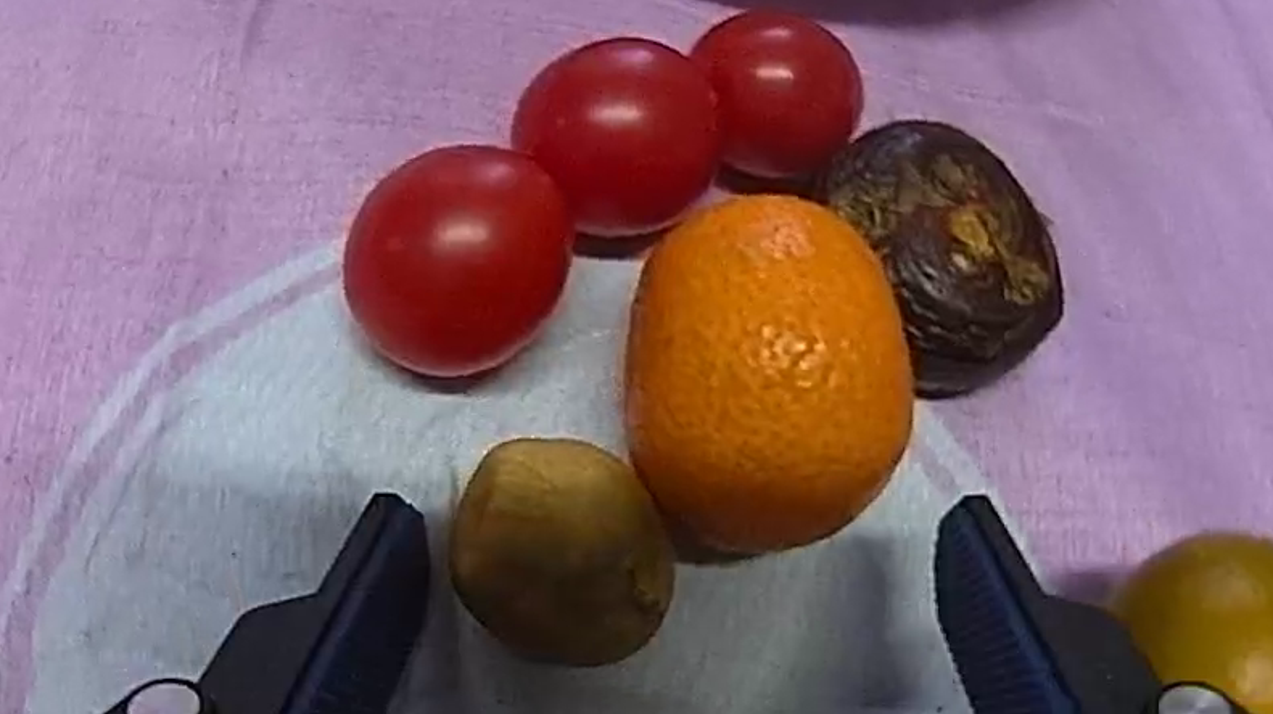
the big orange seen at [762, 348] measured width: 0.033m
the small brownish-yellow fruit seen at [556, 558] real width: 0.026m
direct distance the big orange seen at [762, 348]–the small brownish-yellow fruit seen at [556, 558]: 0.032m
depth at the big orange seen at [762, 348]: 0.108m
